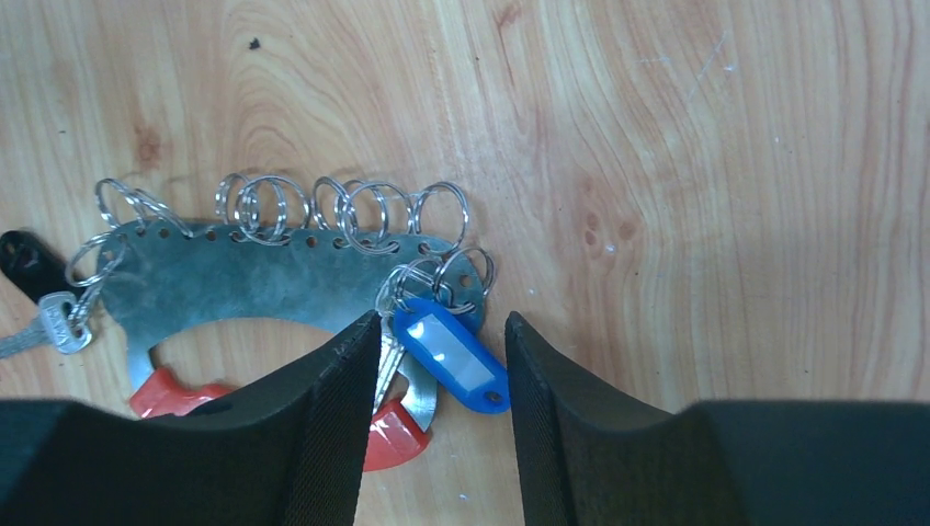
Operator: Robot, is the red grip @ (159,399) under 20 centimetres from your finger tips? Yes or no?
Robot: Yes
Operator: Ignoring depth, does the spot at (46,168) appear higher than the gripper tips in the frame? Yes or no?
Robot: Yes.
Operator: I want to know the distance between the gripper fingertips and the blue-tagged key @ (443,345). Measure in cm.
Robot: The fingertips are 0.7 centimetres from the blue-tagged key @ (443,345).
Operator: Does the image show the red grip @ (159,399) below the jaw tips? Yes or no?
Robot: Yes.
